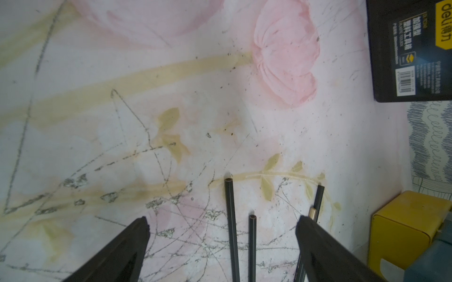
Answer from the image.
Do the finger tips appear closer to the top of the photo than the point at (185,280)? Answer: yes
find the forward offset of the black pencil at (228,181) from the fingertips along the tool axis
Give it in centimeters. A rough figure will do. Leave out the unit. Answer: 5
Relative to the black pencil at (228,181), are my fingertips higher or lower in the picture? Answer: lower
